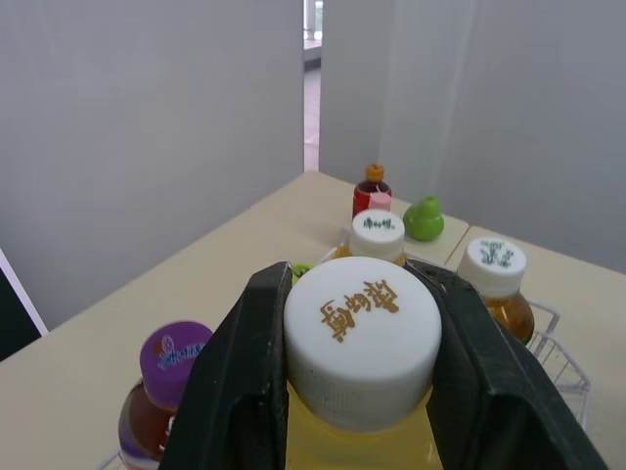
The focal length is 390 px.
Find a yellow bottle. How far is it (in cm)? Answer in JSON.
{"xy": [377, 230], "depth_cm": 23.2}
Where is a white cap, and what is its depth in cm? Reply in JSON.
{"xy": [364, 320], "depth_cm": 7.3}
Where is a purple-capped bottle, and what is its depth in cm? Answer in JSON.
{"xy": [170, 350], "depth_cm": 15.5}
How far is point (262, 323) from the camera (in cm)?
6.8
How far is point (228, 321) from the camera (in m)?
0.07
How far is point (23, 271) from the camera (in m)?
0.60
